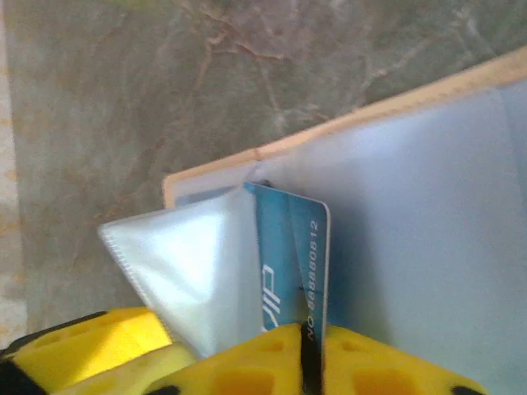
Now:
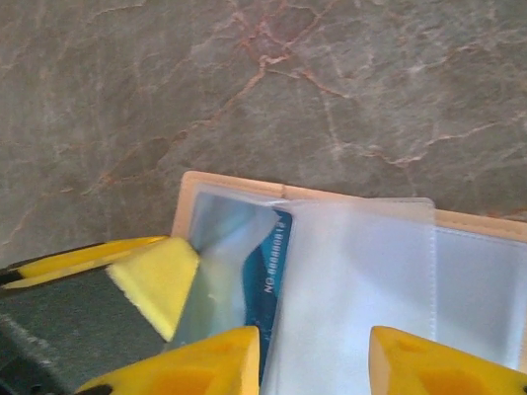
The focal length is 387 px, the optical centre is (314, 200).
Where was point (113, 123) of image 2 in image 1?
[117, 144]
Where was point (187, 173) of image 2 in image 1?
[167, 178]
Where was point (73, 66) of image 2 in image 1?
[87, 99]
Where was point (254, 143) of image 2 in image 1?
[212, 134]
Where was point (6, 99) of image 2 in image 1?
[56, 143]
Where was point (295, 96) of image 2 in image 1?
[237, 72]
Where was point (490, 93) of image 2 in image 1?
out of view
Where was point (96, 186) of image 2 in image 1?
[113, 207]
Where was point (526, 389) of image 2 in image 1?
on the gripper
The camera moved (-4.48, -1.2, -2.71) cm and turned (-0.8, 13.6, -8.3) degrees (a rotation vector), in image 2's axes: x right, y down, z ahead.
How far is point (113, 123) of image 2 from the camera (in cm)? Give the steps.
In image 1: (117, 144)
Lens distortion: small
Without the rotation = (117, 144) rotated by (0.8, -13.6, 8.3) degrees = (-5, 88)
Disparity in x = -5 − 113 = -118 px
Pixels from centre = -5 − 314 = -319 px
Depth = (focal length × move right − pixels from centre × move ahead) ÷ disparity = (387 × (-4.48) − (-319) × (-2.71)) ÷ (-118) = (-1733.76 − 864.49) ÷ (-118) = -2598.25 ÷ (-118) = 22.0 cm
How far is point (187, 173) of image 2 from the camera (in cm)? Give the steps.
In image 1: (167, 178)
Lens distortion: small
Without the rotation = (167, 178) rotated by (0.8, -13.6, 8.3) degrees = (55, 138)
Disparity in x = 55 − 187 = -132 px
Pixels from centre = 55 − 314 = -259 px
Depth = (focal length × move right − pixels from centre × move ahead) ÷ disparity = (387 × (-4.48) − (-259) × (-2.71)) ÷ (-132) = (-1733.76 − 701.89) ÷ (-132) = -2435.65 ÷ (-132) = 18.5 cm
